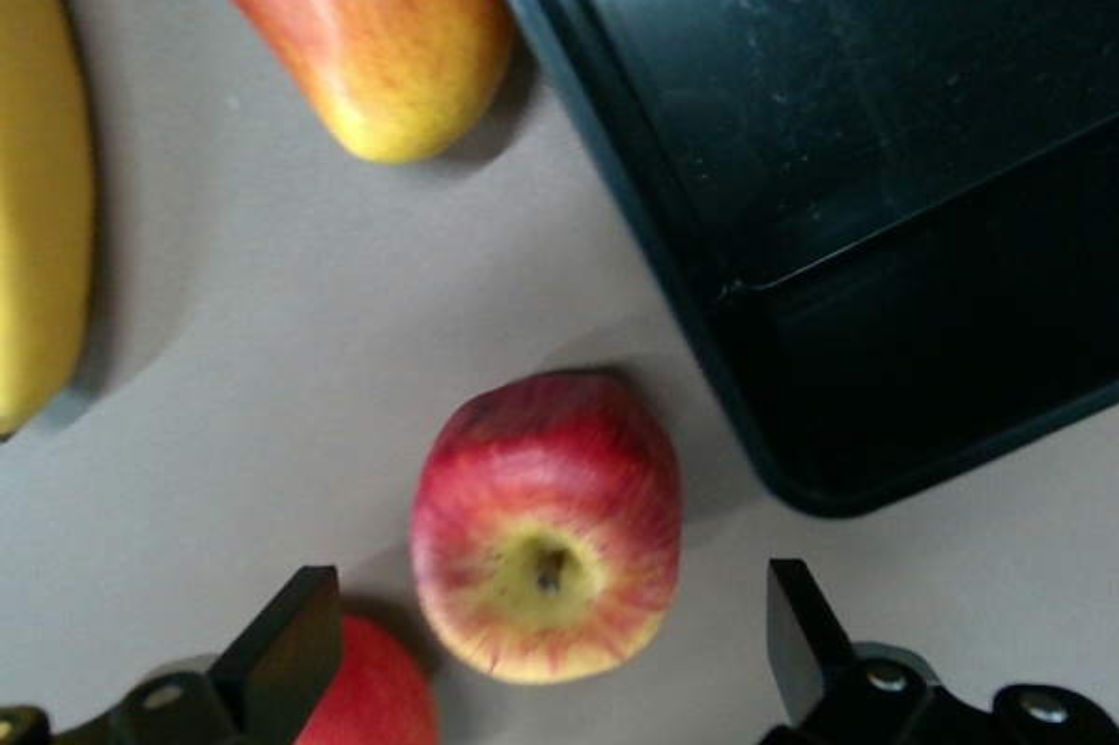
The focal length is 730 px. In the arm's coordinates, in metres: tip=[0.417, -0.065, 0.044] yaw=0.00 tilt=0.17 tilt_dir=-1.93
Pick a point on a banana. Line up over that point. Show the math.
Banana: pixel (40, 165)
Where the gripper would land: (558, 578)
Gap right in the image ≈ -0.134 m
Gap up in the image ≈ 0.094 m
Image right, in the arm's axes = (cos(yaw), sin(yaw)) = (cos(0.00), sin(0.00)) = (1.000, 0.000)
Image up, in the arm's axes = (-sin(yaw), cos(yaw)) = (0.000, 1.000)
Move = gap right × image right + gap up × image up = -0.134 × (1.000, 0.000) + 0.094 × (0.000, 1.000) = (-0.134, 0.094) m
New position = tip + move = (0.417, -0.065) + (-0.134, 0.094) = (0.283, 0.029) m
Distance to move = √((-0.134)² + 0.094²) = 0.164 m
Lined up before moving (within 0.02 m)? 0.164 ≥ 0.02, so no
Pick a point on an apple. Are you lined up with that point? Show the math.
Apple: pixel (544, 548)
Where the gripper would land: (558, 578)
Gap right in the image ≈ -0.003 m
Gap up in the image ≈ 0.009 m
Image right, in the arm's axes = (cos(yaw), sin(yaw)) = (cos(0.00), sin(0.00)) = (1.000, 0.000)
Image up, in the arm's axes = (-sin(yaw), cos(yaw)) = (0.000, 1.000)
Move = gap right × image right + gap up × image up = -0.003 × (1.000, 0.000) + 0.009 × (0.000, 1.000) = (-0.003, 0.009) m
New position = tip + move = (0.417, -0.065) + (-0.003, 0.009) = (0.414, -0.056) m
Distance to move = √((-0.003)² + 0.009²) = 0.009 m
Lined up (within 0.02 m)? 0.009 < 0.02, so yes
